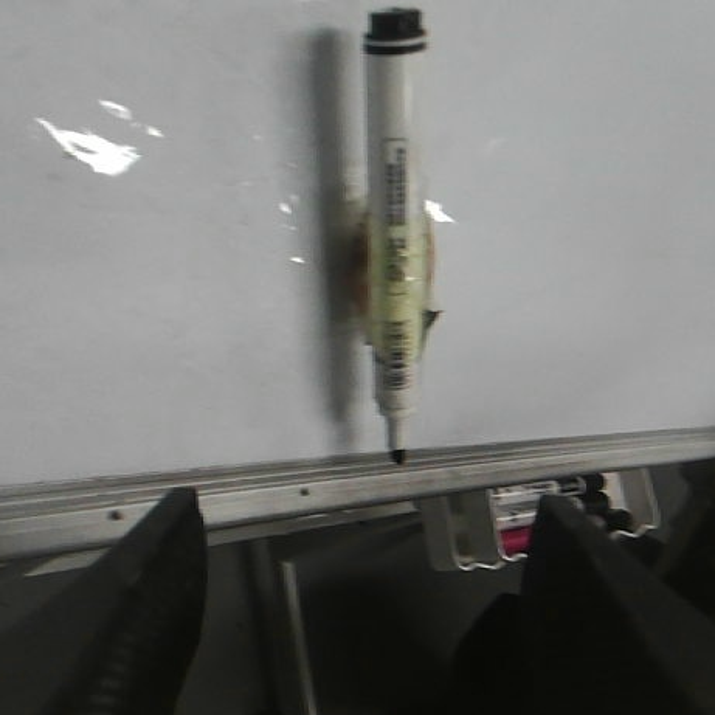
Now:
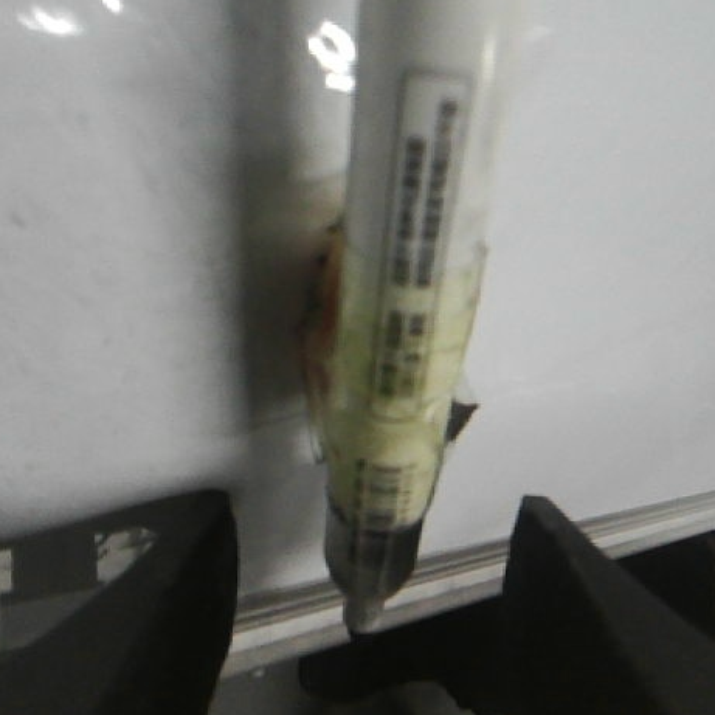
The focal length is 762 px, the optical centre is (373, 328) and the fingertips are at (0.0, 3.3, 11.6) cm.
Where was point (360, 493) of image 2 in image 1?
[386, 341]
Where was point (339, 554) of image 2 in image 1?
[380, 387]
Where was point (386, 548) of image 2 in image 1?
[401, 374]
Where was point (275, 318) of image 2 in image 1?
[338, 272]
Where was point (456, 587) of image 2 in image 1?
[459, 474]
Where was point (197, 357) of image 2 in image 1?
[305, 290]
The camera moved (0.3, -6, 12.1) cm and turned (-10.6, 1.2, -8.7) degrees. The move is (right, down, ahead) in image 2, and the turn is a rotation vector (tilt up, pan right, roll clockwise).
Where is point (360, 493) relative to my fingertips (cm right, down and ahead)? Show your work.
Match in image 1: (386, 341)
Lens distortion: small
With the camera's turn undone = (386, 341) rotated by (10.6, -1.2, 8.7) degrees = (379, 200)
Parallax in y = 200 - 493 = -293 px
Pixels from centre = 200 - 328 = -128 px
Depth = (focal length × move down - pixels from centre × move ahead) / parallax = (762 × (-6) - (-128) × 12.1) / (-293) = (-4572 - (-1548.8)) / (-293) = -3023.2 / (-293) = 10.3 cm
Right of the camera = (x - centre x) × depth / focal length = (360 - 373) × 10.3 / 762 = -0.2 cm
Down from the camera = (y - centre y) × depth / focal length = (493 - 328) × 10.3 / 762 = 2.2 cm
Offset = (right, down, depth) - fingertips = (-0.2, 2.2, 10.3) - (0.0, 3.3, 11.6) = (-0.2, -1.1, -1.3) cm
If I closed now, would that point be between the fingertips? maybe
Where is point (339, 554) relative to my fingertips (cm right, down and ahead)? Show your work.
Match in image 1: (380, 387)
Lens distortion: small
With the camera's turn undone = (380, 387) rotated by (10.6, -1.2, 8.7) degrees = (366, 245)
Parallax in y = 245 - 554 = -309 px
Pixels from centre = 245 - 328 = -83 px
Depth = (focal length × move down - pixels from centre × move ahead) / parallax = (762 × (-6) - (-83) × 12.1) / (-309) = (-4572 - (-1004.3)) / (-309) = -3567.7 / (-309) = 11.5 cm
Right of the camera = (x - centre x) × depth / focal length = (339 - 373) × 11.5 / 762 = -0.5 cm
Down from the camera = (y - centre y) × depth / focal length = (554 - 328) × 11.5 / 762 = 3.4 cm
Offset = (right, down, depth) - fingertips = (-0.5, 3.4, 11.5) - (0.0, 3.3, 11.6) = (-0.5, 0.1, -0.1) cm
If I closed now, would that point be between the fingertips? yes
